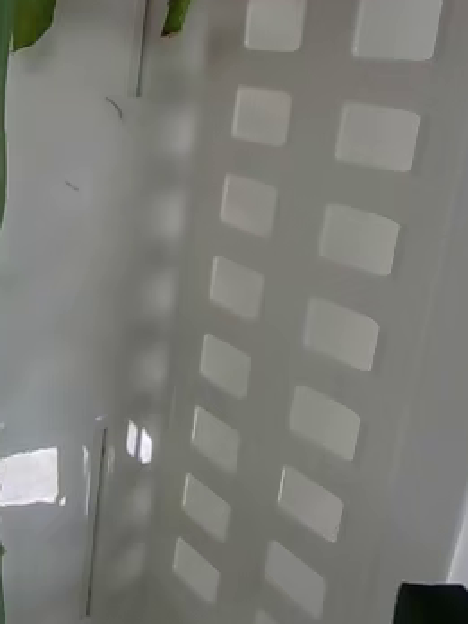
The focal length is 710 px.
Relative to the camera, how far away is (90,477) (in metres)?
0.23

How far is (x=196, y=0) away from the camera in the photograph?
19.2cm

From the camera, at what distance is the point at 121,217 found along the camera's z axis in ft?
0.66

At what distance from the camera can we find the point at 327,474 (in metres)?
0.19

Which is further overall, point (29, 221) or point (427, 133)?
point (29, 221)

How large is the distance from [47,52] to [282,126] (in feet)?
0.21

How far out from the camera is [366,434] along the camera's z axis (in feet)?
0.60

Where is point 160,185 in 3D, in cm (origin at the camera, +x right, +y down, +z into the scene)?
(-2.2, -3.8, 20.6)

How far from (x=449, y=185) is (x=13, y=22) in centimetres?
10.2

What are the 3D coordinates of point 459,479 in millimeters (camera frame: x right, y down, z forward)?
(50, 37, 166)

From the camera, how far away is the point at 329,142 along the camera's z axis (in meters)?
0.18

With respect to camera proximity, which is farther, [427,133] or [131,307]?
[131,307]

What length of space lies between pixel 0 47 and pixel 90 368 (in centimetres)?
10.0

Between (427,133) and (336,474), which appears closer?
(427,133)

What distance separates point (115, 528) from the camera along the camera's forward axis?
0.24m

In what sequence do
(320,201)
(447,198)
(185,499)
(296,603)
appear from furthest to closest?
(185,499) → (296,603) → (320,201) → (447,198)

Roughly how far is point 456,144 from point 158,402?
0.13 meters

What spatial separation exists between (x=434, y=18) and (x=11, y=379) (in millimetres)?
143

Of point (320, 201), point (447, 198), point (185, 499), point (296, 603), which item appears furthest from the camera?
point (185, 499)

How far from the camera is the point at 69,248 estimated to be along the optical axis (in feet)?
0.64

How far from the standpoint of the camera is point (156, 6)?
0.611 feet

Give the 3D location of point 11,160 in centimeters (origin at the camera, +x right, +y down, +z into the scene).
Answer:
(-5.7, -3.9, 17.6)

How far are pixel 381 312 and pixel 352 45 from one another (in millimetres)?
65
